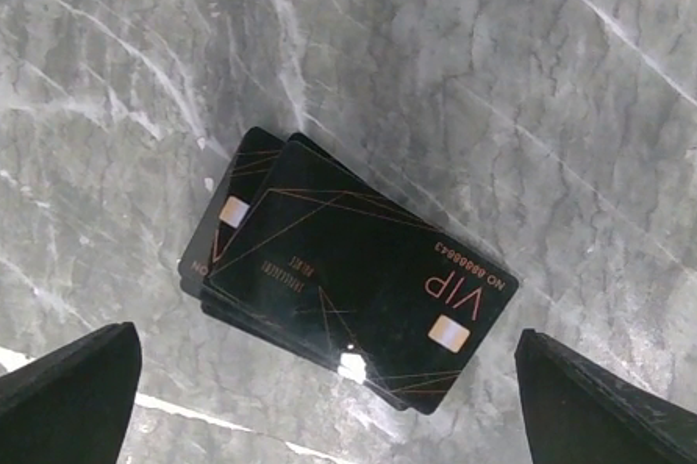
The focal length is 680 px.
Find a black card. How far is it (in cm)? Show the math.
Pixel: (380, 292)
Edge pixels: (248, 212), (472, 352)
Apparent span = √((472 - 248)² + (352 - 212)²) = 264 px
Actual span ≈ 8.4 cm
Distance = focal length × actual span / apparent span = 680 × 8.4 / 264 = 21.6 cm
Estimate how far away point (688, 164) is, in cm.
20.7
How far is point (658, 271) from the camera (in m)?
0.213
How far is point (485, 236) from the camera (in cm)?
21.6
